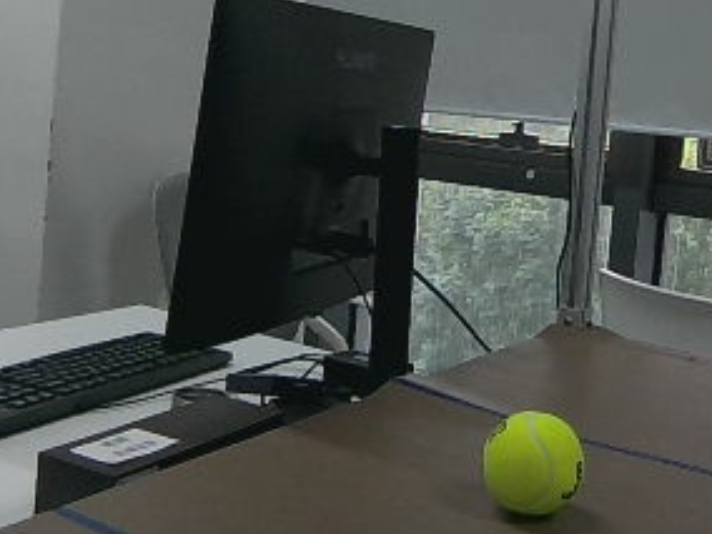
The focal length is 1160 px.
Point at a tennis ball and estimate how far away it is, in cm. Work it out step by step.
Pixel: (530, 455)
Opposite edges: (534, 412), (534, 515)
Apparent size = 515 - 412 = 103 px
True size: about 6.6 cm
Depth = focal length * true size / apparent size = 1160 * 6.6 / 103 = 74.3 cm
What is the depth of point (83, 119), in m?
2.26
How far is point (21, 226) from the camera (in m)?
2.22
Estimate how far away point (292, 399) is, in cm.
118.9
